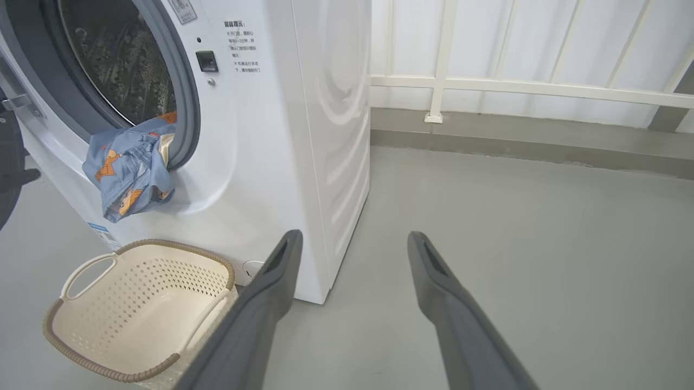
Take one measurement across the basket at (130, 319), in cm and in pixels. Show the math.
Actual span: about 23.0 cm
Edges: (94, 372), (183, 244)
Span in the image = sqrt((183 - 94)^2 + (372 - 244)^2) = 156 px
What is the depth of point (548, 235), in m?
0.62
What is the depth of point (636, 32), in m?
0.74
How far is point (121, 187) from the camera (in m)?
0.38
